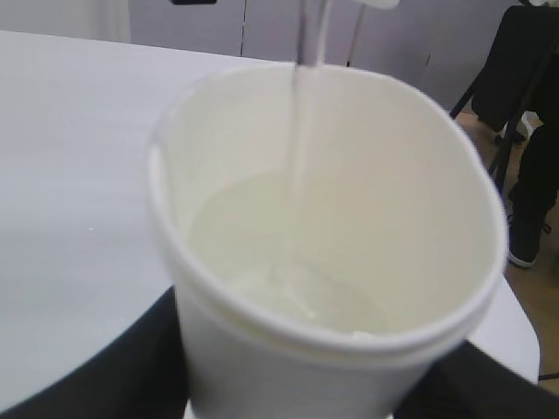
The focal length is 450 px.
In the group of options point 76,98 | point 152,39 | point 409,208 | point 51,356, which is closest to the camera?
point 409,208

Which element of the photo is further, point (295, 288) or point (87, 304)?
point (87, 304)

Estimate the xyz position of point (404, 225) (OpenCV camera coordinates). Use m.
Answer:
(0.030, 0.004, 0.109)

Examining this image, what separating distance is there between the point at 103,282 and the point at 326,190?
197 millimetres

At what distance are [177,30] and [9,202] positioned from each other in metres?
1.383

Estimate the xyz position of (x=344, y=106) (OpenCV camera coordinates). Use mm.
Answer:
(16, -26, 113)

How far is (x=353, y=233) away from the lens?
124mm

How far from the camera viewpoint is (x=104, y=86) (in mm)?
456

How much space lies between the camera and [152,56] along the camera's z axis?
525mm

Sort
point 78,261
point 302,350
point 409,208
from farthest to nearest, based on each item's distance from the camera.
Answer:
point 78,261, point 409,208, point 302,350

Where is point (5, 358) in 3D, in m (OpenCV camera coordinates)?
(-0.138, 0.075, 0.231)

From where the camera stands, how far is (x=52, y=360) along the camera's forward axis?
0.234m

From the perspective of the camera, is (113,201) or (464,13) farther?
(464,13)

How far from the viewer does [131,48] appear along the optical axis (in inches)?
21.06

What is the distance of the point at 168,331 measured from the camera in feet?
0.308

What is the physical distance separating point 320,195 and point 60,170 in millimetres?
285

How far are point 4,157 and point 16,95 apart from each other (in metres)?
0.101

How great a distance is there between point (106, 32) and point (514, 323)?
4.474 feet

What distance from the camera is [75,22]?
1.197 metres

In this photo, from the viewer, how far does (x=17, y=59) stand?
0.472m

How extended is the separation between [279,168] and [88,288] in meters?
0.194

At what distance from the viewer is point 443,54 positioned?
1.776 meters

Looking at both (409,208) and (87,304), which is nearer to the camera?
(409,208)
